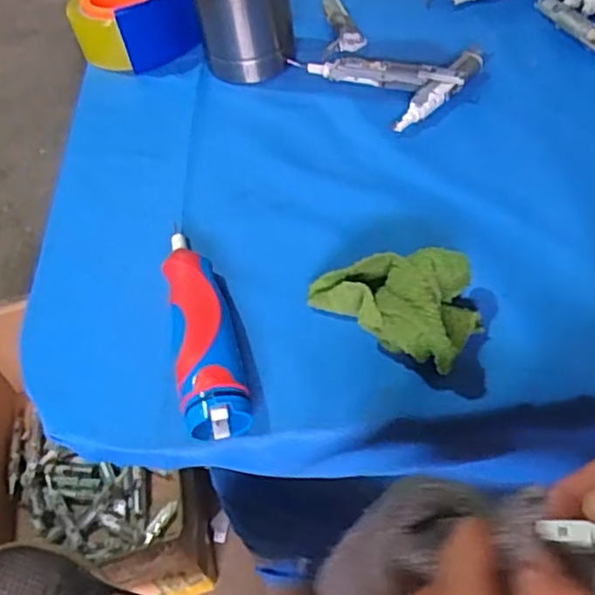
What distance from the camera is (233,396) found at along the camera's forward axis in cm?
34.0

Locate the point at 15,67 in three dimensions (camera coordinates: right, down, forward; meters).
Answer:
(-0.750, -0.611, 1.750)

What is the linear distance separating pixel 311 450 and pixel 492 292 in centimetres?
14.0

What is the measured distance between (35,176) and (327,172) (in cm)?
123.1

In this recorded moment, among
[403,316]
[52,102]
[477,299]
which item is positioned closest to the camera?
[403,316]

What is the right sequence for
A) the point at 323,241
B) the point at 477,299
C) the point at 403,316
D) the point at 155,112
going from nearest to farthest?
the point at 403,316 < the point at 477,299 < the point at 323,241 < the point at 155,112

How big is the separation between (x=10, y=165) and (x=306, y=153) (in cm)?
128.6

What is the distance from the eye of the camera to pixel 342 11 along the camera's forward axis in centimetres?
58.2

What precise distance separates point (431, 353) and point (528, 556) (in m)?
0.138

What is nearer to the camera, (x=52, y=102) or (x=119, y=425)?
(x=119, y=425)

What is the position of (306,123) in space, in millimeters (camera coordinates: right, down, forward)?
(7, -137, 514)

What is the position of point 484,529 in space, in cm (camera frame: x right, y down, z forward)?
(6.3, 7.8, 22.3)

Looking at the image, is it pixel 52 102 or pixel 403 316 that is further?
pixel 52 102

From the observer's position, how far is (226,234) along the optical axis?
0.449 meters

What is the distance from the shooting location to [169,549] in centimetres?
76.3

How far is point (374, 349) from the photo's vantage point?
378 mm

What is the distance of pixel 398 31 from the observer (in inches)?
22.67

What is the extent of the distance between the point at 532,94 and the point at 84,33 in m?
0.384

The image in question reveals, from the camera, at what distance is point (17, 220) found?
4.641ft

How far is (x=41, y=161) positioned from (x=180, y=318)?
1346mm

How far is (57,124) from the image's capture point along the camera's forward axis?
1.614m

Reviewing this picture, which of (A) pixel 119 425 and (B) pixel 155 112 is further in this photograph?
(B) pixel 155 112

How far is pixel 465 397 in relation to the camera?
35.3 centimetres
